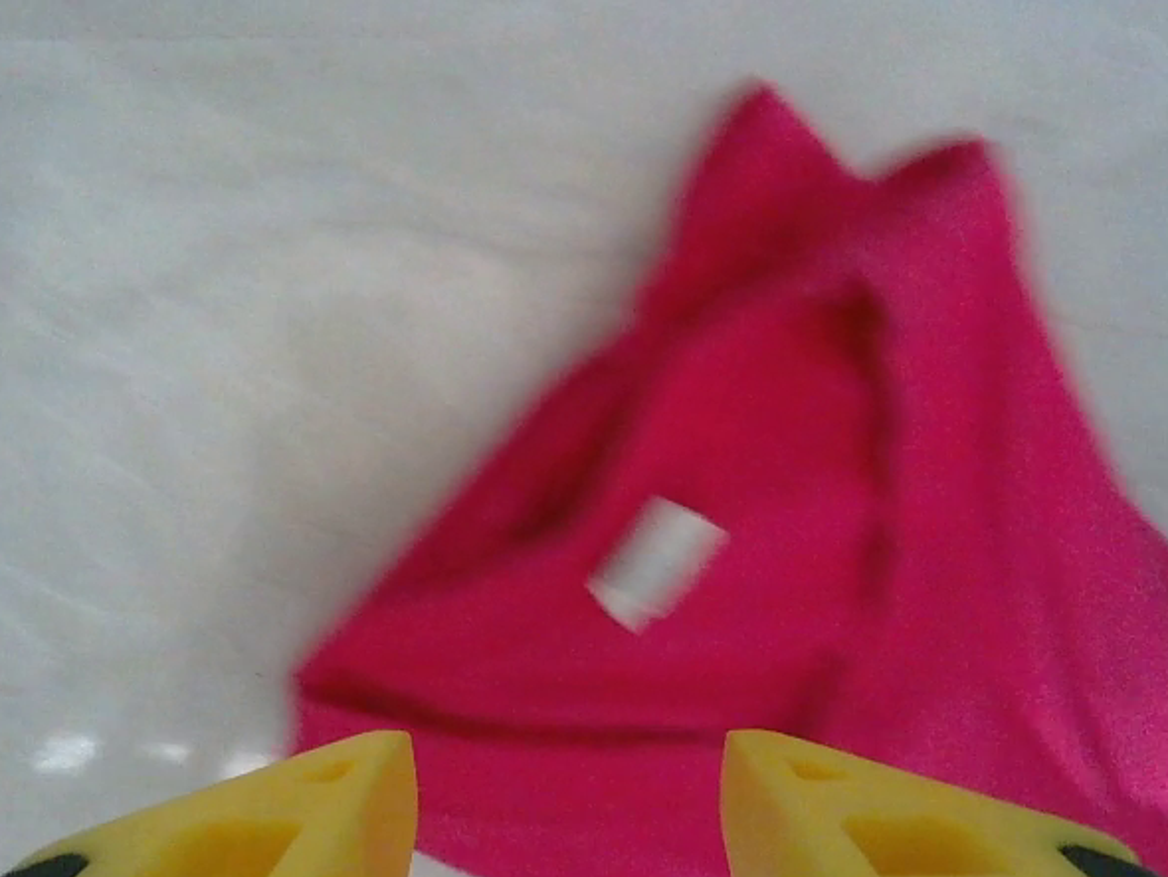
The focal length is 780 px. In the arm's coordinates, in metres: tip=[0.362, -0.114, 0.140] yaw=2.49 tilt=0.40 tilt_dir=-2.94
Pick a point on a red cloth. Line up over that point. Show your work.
Red cloth: pixel (939, 594)
Going straight down, the gripper lands at: (449, 558)
Offset right in the image: about 0.139 m
Offset up in the image: about -0.020 m
Image right, in the arm's axes = (cos(yaw), sin(yaw)) = (cos(2.49), sin(2.49)) = (-0.795, 0.606)
Image up, in the arm's axes = (-sin(yaw), cos(yaw)) = (-0.606, -0.795)
Move = offset right * image right + offset up * image up = 0.139 * (-0.795, 0.606) + (-0.020) * (-0.606, -0.795) = (-0.098, 0.100) m
New position = tip + move = (0.362, -0.114) + (-0.098, 0.100) = (0.264, -0.014) m
Length of the move = sqrt((-0.098)^2 + 0.100^2) = 0.140 m
Lined up to begin with (within 0.02 m)? 0.140 >= 0.02, so no
